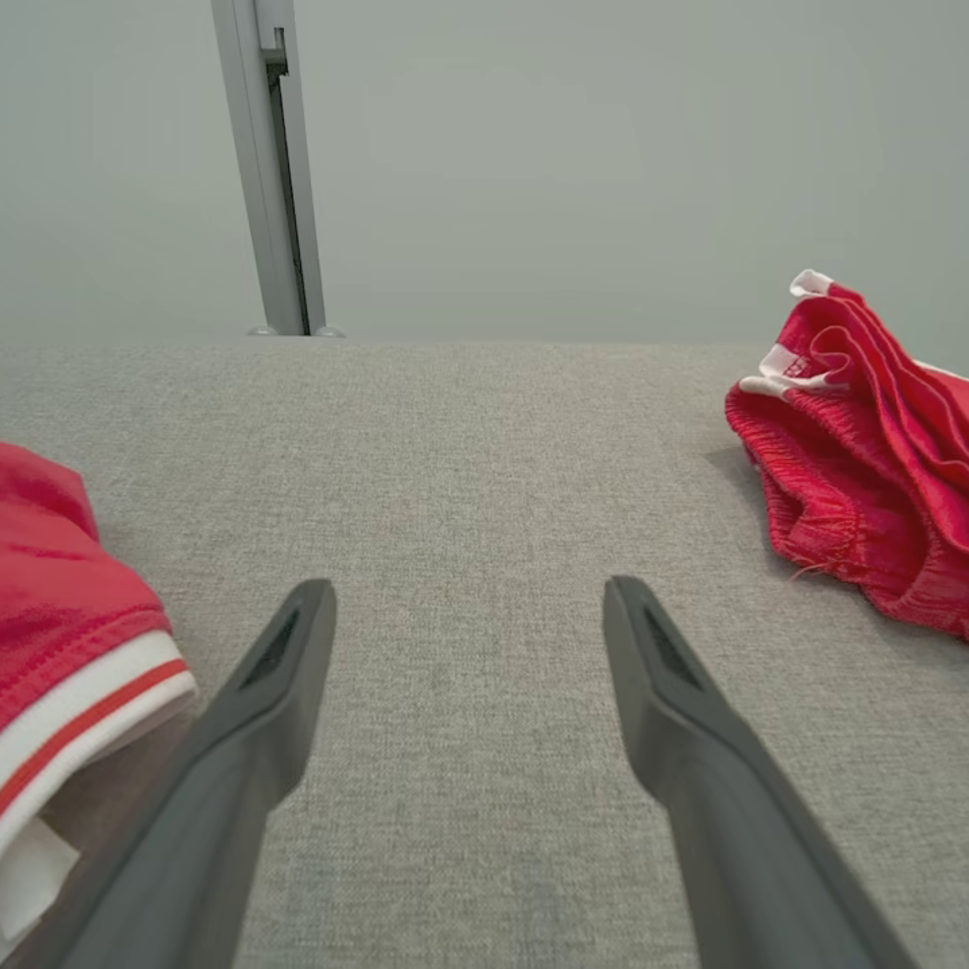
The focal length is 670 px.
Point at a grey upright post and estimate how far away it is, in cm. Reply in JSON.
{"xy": [268, 163], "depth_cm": 62.8}
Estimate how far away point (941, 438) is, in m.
0.190
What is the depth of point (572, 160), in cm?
62.4
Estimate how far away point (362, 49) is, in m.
0.570
